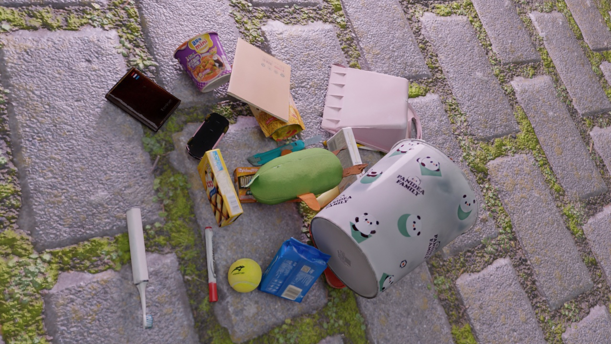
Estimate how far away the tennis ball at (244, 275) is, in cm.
85.1
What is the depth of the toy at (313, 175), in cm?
90.8
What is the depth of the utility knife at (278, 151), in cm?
101.8
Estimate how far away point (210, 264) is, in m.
0.85
